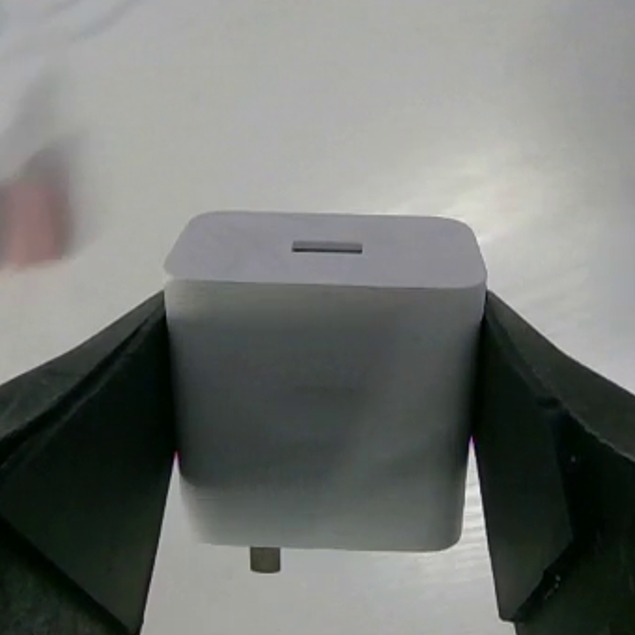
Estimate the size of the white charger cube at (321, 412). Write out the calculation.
True span ≈ 6.1 cm
Edges: (317, 548), (327, 216)
Span in the image = √((327 − 317)² + (548 − 216)²) = 332 px
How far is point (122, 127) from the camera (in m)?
0.353
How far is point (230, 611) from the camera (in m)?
0.340
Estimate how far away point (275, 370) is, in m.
0.121
